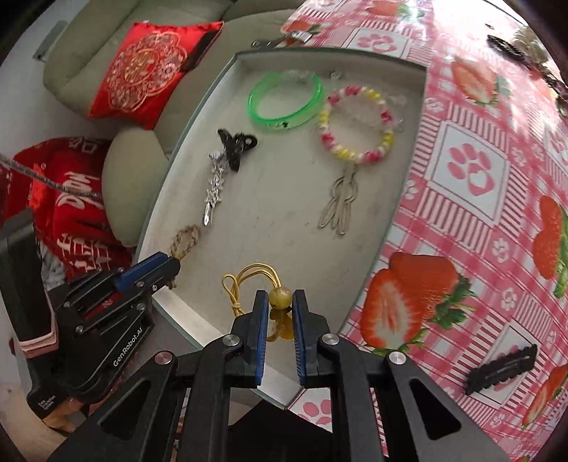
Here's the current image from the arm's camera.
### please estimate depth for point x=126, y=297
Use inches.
4.9 in

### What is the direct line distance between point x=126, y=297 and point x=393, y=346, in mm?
202 mm

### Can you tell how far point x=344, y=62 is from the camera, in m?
0.159 m

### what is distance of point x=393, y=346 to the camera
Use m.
0.135 m

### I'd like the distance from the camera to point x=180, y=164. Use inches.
8.4 in

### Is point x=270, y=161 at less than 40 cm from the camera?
yes

